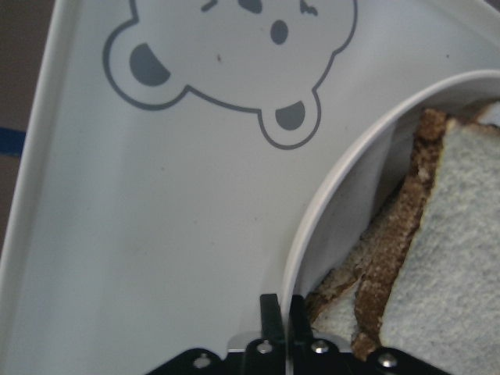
Is the bread at (420,296) on the gripper's line, within 3.3 cm? Return a boolean. False
Ignoring left-right and up-down, how far ahead of the fingers along the gripper's axis is the bread at (420,296) (cm)? 0.6 cm.
